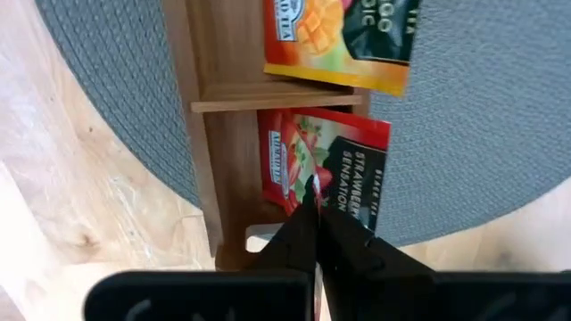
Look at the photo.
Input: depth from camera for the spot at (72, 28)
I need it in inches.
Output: Approx. 5.5 inches
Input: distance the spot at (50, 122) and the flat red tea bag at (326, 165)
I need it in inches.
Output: Approx. 6.0 inches
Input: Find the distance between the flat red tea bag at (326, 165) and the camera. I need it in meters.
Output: Approx. 0.132 meters
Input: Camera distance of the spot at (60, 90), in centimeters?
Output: Approx. 15.2 centimeters
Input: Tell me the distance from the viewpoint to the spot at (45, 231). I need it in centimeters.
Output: Approx. 19.1 centimeters
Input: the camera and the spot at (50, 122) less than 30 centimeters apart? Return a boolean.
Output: True
